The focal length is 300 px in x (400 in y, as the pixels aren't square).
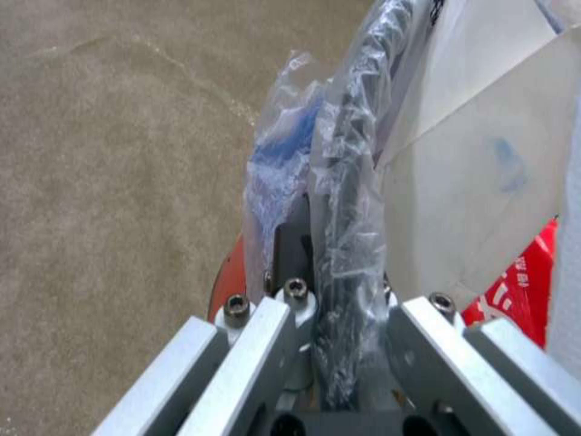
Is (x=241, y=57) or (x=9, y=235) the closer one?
(x=9, y=235)

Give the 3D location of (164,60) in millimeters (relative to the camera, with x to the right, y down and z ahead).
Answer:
(-316, -292, 736)

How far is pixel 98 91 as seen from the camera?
0.645 m

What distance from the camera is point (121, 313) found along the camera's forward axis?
455 mm

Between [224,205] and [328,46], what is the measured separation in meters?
0.590

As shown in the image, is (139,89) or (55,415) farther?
(139,89)

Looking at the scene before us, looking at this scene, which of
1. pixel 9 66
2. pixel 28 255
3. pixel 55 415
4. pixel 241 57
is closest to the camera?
pixel 55 415

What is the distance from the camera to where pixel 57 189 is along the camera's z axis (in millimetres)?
521

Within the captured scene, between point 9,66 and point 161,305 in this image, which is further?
point 9,66

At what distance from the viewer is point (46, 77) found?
2.060 feet

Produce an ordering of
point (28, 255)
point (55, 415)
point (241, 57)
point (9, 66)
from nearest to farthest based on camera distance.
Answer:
point (55, 415) → point (28, 255) → point (9, 66) → point (241, 57)

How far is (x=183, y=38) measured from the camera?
0.795 m

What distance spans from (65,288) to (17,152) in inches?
9.61

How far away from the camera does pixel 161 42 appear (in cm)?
76.6

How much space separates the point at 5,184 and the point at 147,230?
244 mm

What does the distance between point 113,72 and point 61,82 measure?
10.3 cm

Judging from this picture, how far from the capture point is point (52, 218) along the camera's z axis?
49.6 cm

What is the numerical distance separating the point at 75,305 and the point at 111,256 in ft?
0.242

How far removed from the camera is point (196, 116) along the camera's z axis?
676 mm

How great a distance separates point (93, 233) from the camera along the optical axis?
0.501 m

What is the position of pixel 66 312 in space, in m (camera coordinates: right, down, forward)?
(-0.338, 0.110, 0.439)

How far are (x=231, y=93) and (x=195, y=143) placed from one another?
161 millimetres

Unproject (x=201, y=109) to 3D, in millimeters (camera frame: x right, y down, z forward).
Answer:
(-210, -187, 690)
